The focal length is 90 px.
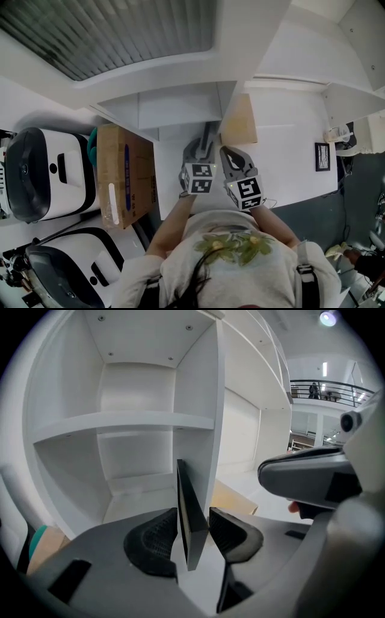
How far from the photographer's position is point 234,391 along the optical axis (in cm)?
39.1

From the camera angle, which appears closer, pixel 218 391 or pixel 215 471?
pixel 218 391

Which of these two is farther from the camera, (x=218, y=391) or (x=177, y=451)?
(x=177, y=451)

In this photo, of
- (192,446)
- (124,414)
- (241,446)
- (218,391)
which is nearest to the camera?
(124,414)

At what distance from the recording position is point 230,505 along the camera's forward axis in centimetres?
22.4

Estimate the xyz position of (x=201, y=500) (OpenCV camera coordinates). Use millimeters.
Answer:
(17, 76, 179)

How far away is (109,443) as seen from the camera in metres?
0.24

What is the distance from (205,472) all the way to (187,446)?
88 millimetres

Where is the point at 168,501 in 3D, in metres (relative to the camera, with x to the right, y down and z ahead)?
(-0.082, 0.129, 0.289)

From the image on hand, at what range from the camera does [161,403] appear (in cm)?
28.0

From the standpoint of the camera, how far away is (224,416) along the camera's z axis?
0.43 m

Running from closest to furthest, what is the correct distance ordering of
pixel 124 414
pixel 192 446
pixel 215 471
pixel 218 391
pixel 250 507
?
1. pixel 124 414
2. pixel 218 391
3. pixel 215 471
4. pixel 192 446
5. pixel 250 507

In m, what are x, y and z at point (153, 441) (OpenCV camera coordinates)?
(-0.146, -0.082, 0.313)

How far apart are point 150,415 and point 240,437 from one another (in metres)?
0.59

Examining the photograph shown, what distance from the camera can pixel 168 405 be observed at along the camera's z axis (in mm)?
292

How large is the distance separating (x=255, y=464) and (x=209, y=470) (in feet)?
2.42

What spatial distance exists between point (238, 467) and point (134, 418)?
0.63 meters

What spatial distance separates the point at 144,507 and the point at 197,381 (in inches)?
14.03

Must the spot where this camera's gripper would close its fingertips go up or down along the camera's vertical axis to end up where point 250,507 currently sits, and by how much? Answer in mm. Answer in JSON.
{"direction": "down", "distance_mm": 68}

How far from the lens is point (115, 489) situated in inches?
10.73

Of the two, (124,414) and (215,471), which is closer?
(124,414)

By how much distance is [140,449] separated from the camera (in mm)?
299

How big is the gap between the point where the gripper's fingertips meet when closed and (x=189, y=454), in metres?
0.12

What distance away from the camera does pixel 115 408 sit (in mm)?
215

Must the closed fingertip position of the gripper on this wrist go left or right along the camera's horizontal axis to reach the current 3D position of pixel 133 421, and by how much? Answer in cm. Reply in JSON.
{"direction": "left", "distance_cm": 6.9}

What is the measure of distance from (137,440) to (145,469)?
112mm

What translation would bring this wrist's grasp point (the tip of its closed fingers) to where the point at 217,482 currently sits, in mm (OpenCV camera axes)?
(91, 22, 244)
